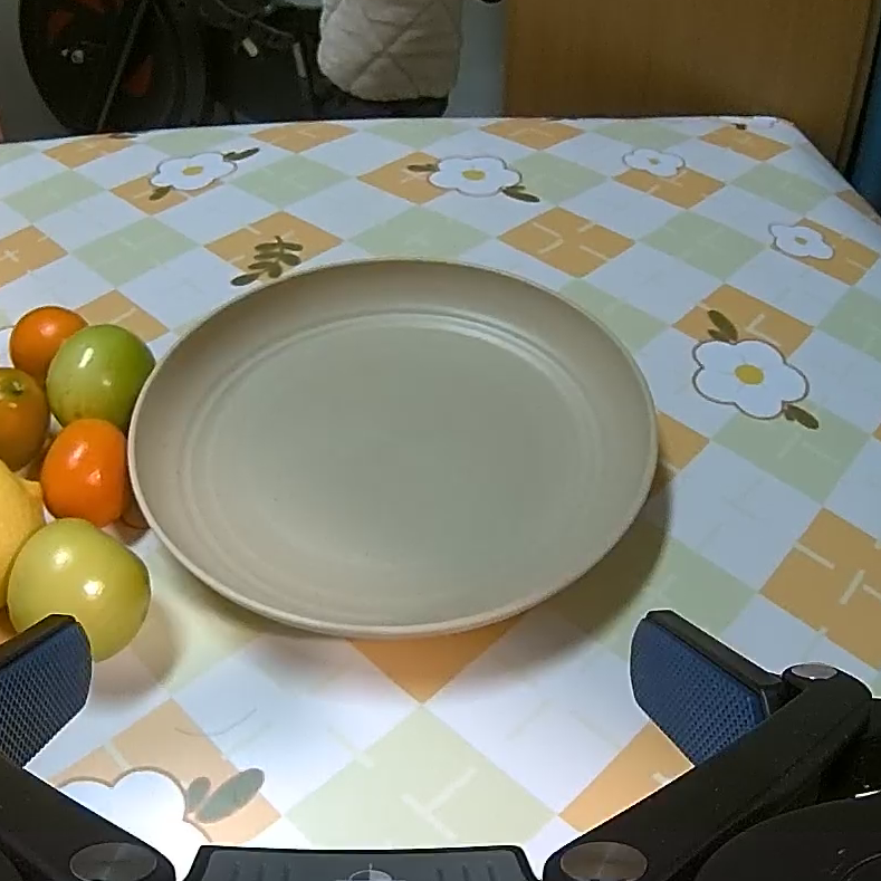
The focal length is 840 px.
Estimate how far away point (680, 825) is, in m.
0.061
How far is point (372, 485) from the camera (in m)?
0.311
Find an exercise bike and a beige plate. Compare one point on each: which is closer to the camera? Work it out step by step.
Exercise bike: at (147, 24), depth ≈ 121.3 cm
Beige plate: at (376, 447), depth ≈ 32.3 cm
Compare the depths: 32.3 < 121.3
Closer: beige plate
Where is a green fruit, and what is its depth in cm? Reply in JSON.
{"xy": [73, 568], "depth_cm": 24.2}
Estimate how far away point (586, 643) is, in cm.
26.0
